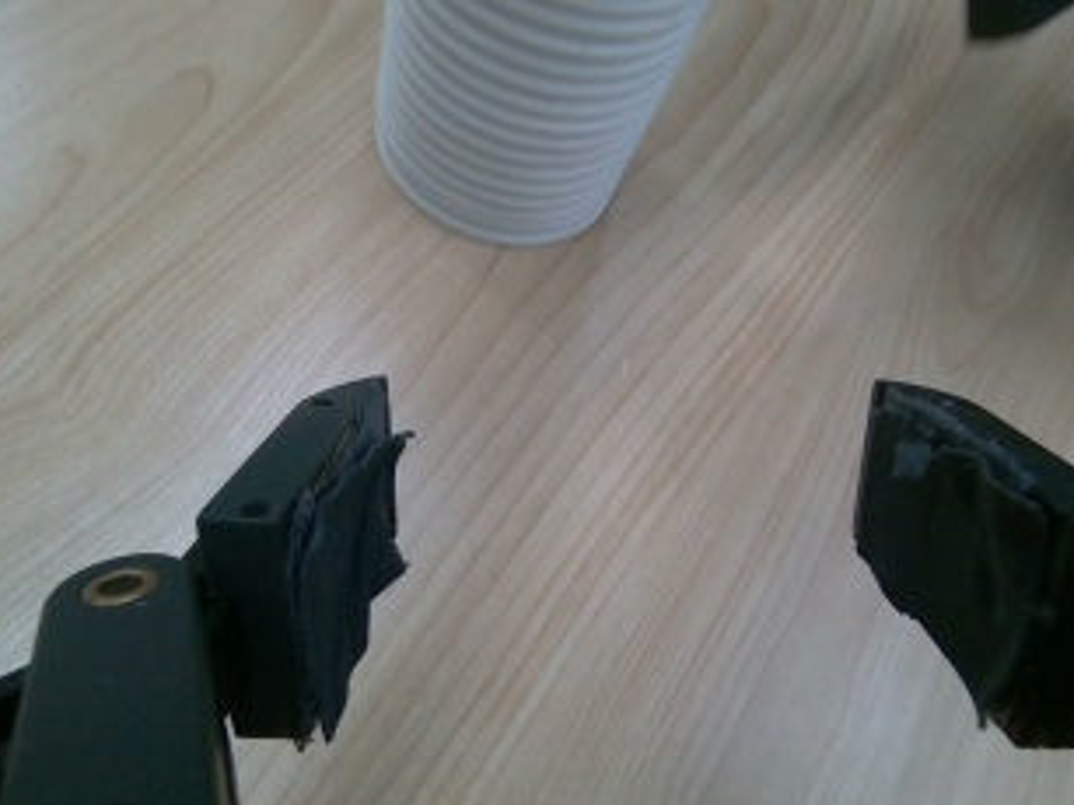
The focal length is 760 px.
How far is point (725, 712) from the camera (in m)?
0.17
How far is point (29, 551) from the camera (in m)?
0.15
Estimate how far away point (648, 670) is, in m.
0.17
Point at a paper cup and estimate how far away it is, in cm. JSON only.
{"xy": [523, 82], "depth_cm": 16.1}
